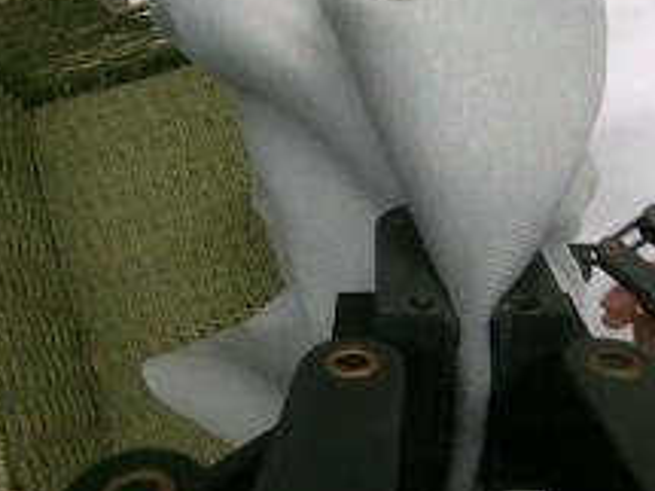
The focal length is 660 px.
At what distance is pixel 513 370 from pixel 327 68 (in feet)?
0.178

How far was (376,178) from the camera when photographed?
11.0 centimetres

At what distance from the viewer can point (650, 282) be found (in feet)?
0.802

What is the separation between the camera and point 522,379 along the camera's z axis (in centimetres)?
8.1

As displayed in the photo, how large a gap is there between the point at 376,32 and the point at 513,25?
20mm

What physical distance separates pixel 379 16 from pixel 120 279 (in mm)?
379

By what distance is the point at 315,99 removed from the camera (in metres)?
0.107

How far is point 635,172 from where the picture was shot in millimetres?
423

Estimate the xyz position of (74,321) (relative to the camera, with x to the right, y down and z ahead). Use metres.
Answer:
(-0.160, 0.048, 0.434)

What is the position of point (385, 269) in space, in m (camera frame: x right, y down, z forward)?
(0.008, 0.003, 0.090)

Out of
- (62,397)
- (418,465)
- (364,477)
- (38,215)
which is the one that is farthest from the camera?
(38,215)

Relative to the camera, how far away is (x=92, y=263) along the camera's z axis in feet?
1.443

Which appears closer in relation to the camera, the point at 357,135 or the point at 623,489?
the point at 623,489

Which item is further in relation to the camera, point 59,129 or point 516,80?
point 59,129

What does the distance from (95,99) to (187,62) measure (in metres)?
0.066

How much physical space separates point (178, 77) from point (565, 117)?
0.386m

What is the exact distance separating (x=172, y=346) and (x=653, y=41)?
0.379 metres

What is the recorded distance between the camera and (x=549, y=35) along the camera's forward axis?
0.094 m

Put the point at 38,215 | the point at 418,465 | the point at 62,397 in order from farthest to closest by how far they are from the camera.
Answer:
1. the point at 38,215
2. the point at 62,397
3. the point at 418,465

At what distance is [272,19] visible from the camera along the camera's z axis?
110mm

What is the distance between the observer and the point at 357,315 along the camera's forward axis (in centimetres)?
9.0

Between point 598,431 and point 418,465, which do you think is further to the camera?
point 418,465

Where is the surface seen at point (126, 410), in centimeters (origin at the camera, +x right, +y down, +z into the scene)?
(-12.6, 10.4, 43.3)
